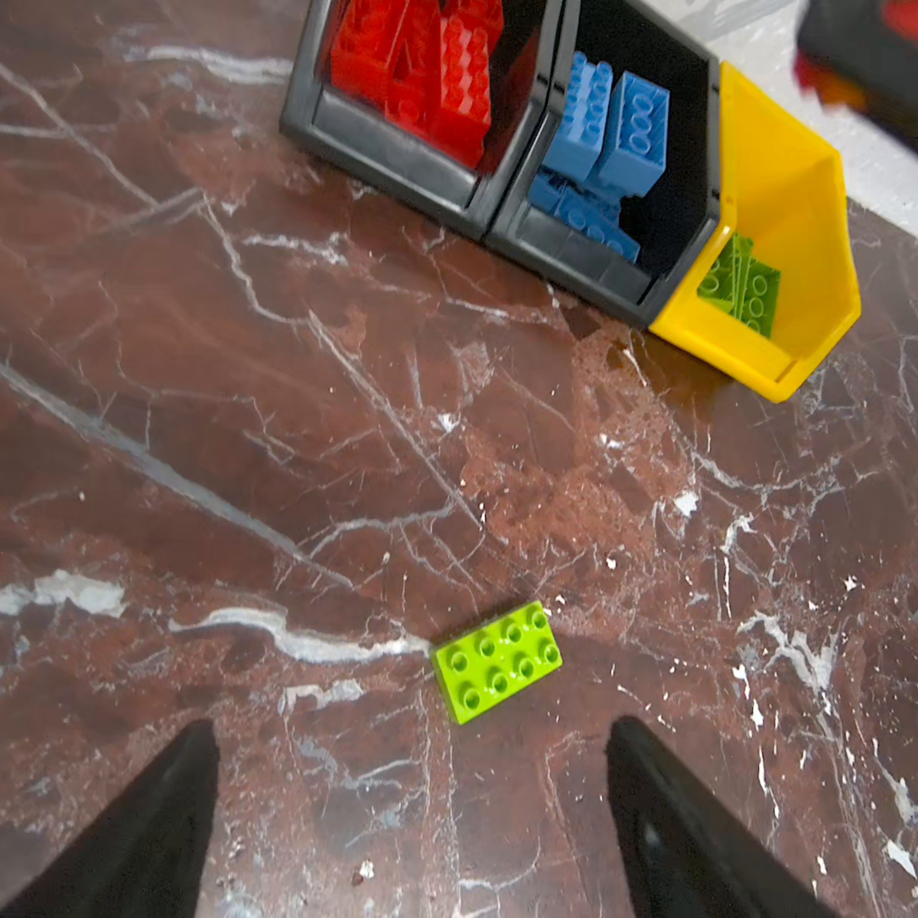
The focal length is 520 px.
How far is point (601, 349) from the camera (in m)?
0.344
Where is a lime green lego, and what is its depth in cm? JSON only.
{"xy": [495, 661], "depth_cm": 24.5}
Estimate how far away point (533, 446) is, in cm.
30.1
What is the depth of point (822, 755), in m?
0.321
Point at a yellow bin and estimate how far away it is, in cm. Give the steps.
Pixel: (780, 164)
Edges: (739, 379), (807, 127)
Span in the image = sqrt((807 - 739)**2 + (379 - 127)**2) = 261 px
Actual span ~ 18.1 cm
Depth = focal length * actual span / span in the image = 520 * 18.1 / 261 = 36.1 cm
